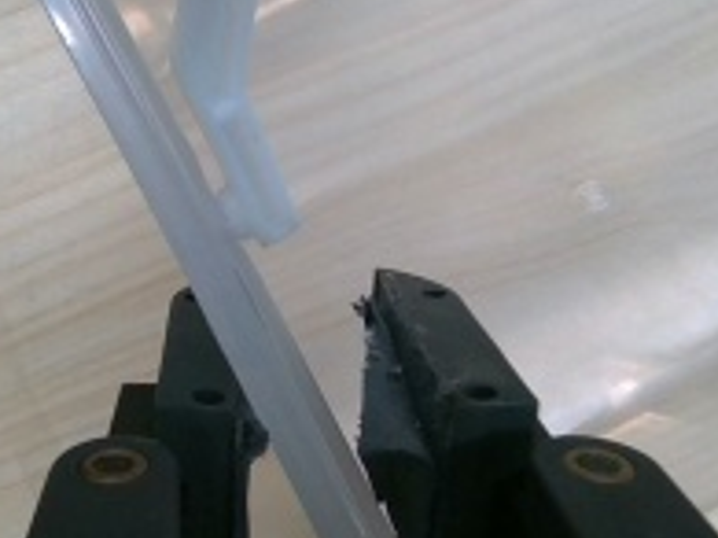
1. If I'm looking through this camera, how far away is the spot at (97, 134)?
about 6.6 in
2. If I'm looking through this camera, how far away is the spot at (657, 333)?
about 7.0 in
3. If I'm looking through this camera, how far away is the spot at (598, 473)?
about 3.1 in
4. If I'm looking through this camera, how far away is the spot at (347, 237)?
about 6.8 in
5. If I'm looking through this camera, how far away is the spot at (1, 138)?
about 6.5 in
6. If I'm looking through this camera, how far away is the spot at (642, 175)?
about 7.1 in
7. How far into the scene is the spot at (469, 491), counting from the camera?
about 3.2 in
